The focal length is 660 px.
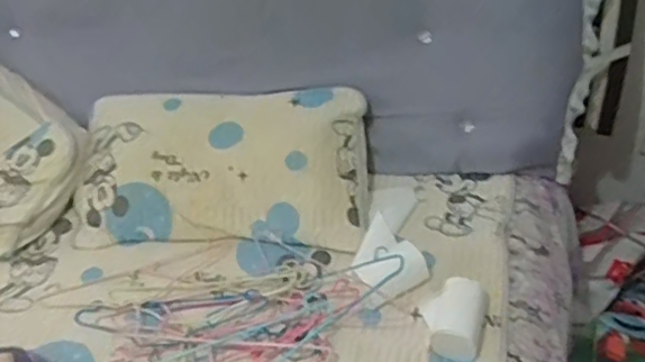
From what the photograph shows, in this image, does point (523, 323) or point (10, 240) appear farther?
point (10, 240)

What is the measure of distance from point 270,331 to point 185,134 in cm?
49.9

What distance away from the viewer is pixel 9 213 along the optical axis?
136.7 cm

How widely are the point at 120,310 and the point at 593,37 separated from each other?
1.172 m

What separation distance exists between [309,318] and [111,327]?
0.375 metres

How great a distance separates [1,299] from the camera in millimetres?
1307

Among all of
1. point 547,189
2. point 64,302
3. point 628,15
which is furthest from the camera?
point 628,15

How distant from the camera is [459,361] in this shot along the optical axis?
3.662ft

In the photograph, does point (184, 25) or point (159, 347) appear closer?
point (159, 347)

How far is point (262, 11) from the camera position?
1.663 metres

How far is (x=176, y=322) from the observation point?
1233 mm

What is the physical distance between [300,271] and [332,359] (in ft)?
0.697

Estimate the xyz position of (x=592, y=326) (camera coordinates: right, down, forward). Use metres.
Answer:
(0.675, 0.363, 1.642)

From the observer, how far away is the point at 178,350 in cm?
116.9

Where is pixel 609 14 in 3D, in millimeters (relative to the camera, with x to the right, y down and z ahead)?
(664, -386, 1521)

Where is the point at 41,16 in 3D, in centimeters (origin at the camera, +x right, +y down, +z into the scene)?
(-74.1, -43.3, 173.2)

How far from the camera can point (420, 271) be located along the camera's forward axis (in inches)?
48.86

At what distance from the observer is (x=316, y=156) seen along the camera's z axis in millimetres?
1391

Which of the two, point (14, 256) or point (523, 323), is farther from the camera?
point (14, 256)

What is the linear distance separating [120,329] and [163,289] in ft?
0.391

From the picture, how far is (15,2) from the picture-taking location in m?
1.712

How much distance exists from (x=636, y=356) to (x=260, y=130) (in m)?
1.059

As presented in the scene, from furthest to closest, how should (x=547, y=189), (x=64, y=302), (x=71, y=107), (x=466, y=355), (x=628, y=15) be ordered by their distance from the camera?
(x=71, y=107) → (x=628, y=15) → (x=547, y=189) → (x=64, y=302) → (x=466, y=355)
